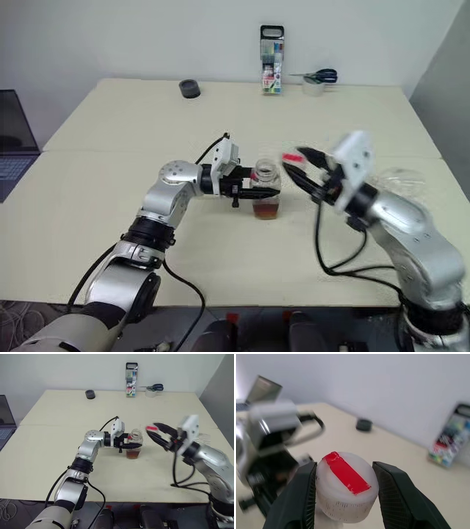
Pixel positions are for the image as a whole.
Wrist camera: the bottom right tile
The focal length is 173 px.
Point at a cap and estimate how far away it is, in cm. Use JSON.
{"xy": [346, 486], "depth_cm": 8.4}
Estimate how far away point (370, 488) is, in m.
0.08
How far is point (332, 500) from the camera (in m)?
0.08
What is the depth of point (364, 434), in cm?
68.0
